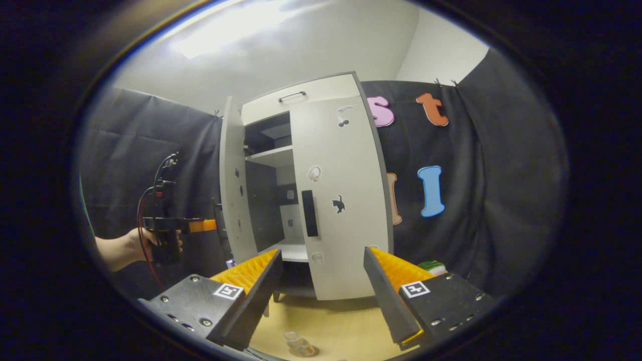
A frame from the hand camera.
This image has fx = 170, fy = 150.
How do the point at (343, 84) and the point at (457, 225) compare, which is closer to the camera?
the point at (343, 84)
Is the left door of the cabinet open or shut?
The left door of the cabinet is open.
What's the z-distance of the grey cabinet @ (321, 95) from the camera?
approximately 51.2cm
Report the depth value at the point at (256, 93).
approximately 180.9cm
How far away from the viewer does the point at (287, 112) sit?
approximately 54.7cm
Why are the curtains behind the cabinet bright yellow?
The curtains behind the cabinet are not yellow; they are black.
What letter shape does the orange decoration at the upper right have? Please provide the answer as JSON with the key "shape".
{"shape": "letter t"}
